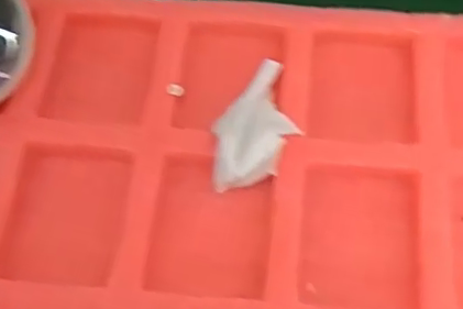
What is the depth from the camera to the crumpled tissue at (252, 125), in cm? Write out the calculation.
Opposite edges: (273, 59), (217, 191)
Real span across the line of sight: about 7.1 cm
Span in pixels = sqrt((273 - 217)^2 + (191 - 59)^2) = 143 px
Focal length: about 630 px
Distance from the camera = focal length * real span / span in pixels = 630 * 7.1 / 143 = 31.3 cm
